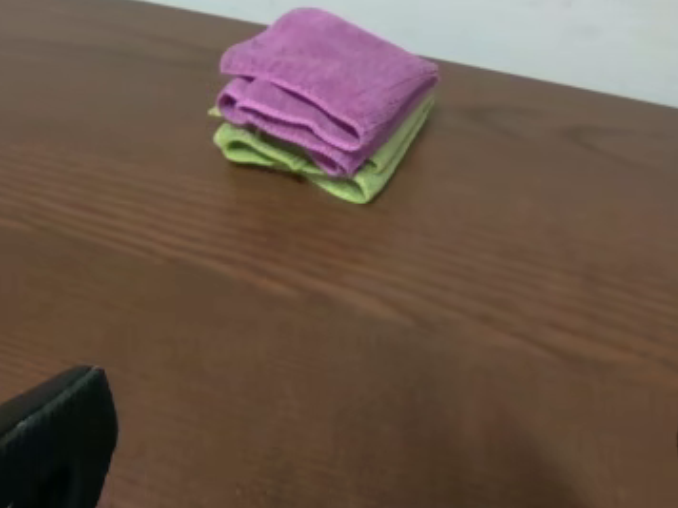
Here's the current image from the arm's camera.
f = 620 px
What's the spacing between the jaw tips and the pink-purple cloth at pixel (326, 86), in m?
Approx. 0.308 m.
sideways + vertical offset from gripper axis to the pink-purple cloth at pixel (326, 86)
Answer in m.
Left: 0.042 m and down: 0.045 m.
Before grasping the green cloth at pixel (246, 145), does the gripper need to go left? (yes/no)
Yes.
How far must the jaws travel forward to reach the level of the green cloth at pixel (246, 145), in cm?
Approx. 31.0 cm.
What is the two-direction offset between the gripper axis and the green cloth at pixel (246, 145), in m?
Left: 0.098 m and down: 0.088 m.
